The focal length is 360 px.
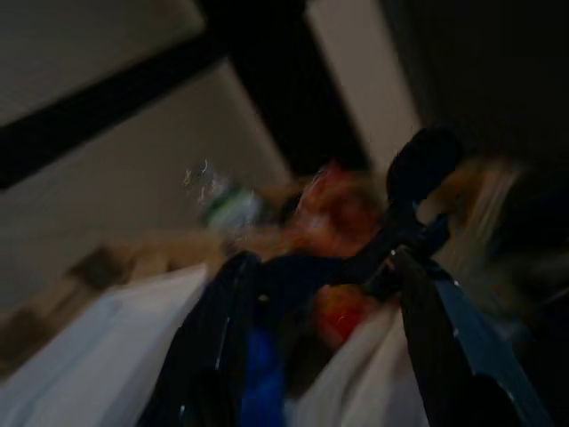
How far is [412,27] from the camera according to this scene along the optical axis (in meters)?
0.892

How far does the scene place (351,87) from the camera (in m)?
0.907

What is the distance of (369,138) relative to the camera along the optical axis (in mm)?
944

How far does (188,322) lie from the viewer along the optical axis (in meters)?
0.080

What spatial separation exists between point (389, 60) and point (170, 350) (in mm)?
917

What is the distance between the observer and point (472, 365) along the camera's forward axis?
0.213ft

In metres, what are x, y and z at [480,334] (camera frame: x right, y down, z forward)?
(0.038, 0.024, 0.071)

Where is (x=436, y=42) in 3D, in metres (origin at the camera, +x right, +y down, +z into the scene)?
(0.364, -0.415, 0.883)

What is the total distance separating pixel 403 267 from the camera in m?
0.104

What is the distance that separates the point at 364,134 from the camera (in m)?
0.945

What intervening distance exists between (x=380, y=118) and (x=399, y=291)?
0.866m

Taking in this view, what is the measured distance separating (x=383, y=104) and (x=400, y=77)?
7.2 cm

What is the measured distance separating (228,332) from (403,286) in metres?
0.053

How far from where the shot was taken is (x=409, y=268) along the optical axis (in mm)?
100

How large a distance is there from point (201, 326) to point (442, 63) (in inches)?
39.23

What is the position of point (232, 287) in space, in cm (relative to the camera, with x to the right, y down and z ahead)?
(-1.3, 1.8, 8.6)

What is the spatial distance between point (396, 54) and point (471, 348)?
3.046 feet

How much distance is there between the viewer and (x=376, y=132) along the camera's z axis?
934 mm
